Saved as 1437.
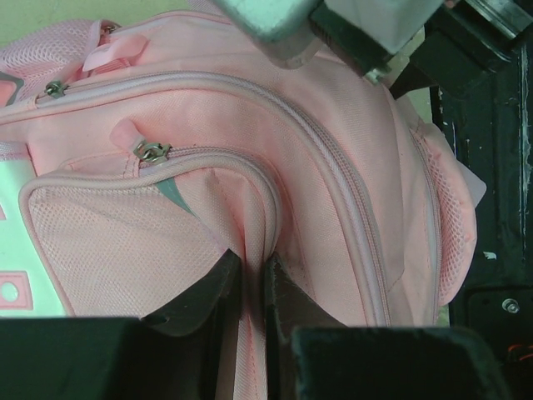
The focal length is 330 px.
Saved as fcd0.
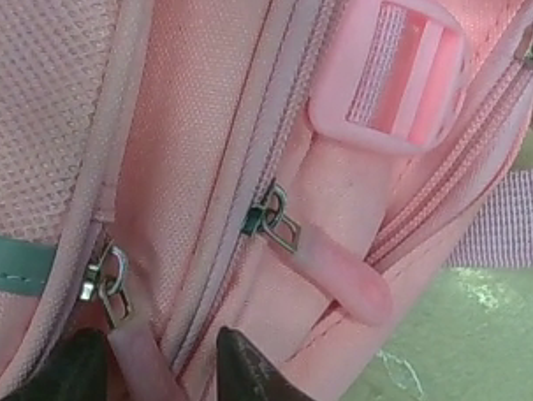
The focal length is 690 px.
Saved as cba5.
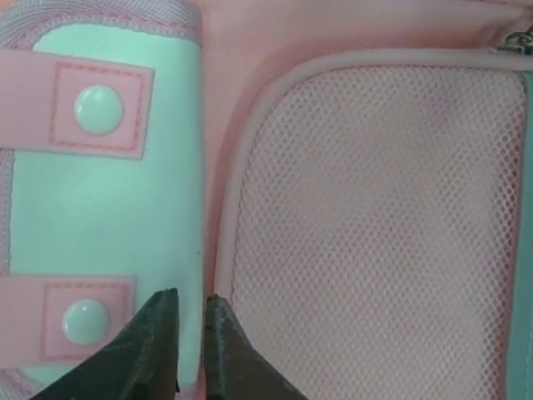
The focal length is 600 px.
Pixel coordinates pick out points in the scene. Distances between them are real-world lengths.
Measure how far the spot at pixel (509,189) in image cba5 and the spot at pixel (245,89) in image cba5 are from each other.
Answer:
8.5 centimetres
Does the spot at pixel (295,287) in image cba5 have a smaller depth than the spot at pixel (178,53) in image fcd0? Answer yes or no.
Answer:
no
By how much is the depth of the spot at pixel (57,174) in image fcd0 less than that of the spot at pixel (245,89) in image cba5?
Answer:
5.9 centimetres
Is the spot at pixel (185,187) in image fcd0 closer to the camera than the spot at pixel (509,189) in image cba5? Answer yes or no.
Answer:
yes
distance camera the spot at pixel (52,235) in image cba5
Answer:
16.1 centimetres
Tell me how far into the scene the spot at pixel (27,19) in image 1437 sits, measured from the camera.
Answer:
31.4 centimetres
